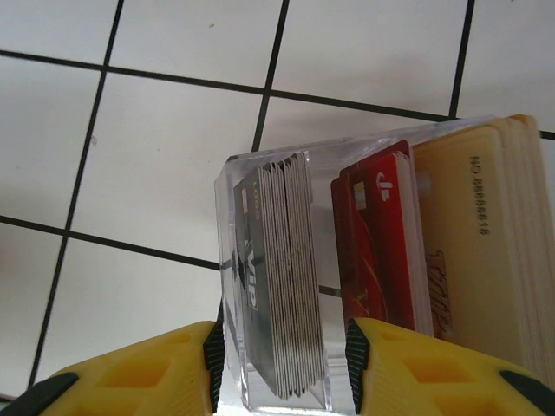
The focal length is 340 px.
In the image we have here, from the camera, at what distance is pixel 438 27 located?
0.183m

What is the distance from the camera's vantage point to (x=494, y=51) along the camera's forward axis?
17.9 centimetres

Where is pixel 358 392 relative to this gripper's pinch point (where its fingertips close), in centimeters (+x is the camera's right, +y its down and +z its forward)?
(1.8, 1.0, -0.9)

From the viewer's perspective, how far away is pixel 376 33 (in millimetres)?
187

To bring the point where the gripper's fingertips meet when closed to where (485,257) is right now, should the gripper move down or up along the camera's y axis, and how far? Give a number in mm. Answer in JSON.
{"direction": "up", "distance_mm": 20}

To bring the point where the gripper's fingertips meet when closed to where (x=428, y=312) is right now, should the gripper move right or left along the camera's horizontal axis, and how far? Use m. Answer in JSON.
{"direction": "right", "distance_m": 0.046}

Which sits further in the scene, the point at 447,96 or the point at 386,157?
the point at 447,96

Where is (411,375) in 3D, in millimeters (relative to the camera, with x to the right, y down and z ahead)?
(25, 30, 63)

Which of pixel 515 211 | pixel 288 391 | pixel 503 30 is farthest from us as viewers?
pixel 503 30

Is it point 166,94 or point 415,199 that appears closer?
point 415,199

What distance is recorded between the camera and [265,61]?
0.631 ft

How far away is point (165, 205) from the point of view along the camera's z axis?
0.630 feet

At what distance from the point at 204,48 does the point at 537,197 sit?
0.583 ft

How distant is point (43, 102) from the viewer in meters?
0.205

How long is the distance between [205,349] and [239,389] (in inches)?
4.75

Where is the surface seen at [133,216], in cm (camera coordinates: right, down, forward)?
(-8.2, 0.3, 19.4)

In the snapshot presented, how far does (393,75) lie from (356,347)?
0.500 feet

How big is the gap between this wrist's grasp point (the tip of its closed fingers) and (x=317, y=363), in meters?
0.038

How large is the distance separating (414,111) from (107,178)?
0.575ft

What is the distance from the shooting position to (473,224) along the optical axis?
11.0 cm

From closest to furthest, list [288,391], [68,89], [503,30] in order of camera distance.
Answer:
[288,391], [503,30], [68,89]

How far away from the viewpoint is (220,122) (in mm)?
192

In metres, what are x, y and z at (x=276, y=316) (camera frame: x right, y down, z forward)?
(0.000, 0.038, 0.124)

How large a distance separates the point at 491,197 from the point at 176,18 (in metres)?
0.192

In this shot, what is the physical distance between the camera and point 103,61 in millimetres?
203

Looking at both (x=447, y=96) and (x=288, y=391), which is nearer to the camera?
(x=288, y=391)

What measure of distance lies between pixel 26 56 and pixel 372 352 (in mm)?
255
